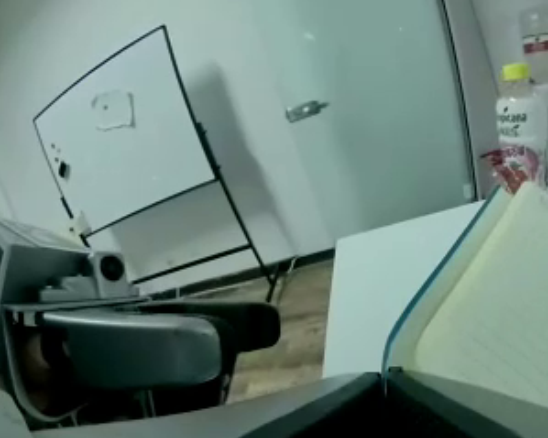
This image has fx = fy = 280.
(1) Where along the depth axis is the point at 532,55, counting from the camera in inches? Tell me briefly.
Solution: Close to 37.7 inches.
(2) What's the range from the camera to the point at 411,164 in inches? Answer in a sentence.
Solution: I'd say 52.4 inches.
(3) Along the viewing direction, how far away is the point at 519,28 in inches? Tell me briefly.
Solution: About 39.1 inches from the camera.
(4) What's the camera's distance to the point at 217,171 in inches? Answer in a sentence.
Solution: The point at 217,171 sits about 63.0 inches away.
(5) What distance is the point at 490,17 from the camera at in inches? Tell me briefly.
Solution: Looks like 41.3 inches.
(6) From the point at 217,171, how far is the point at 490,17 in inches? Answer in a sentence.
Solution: The distance is about 70.3 inches.
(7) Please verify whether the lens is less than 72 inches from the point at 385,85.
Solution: yes
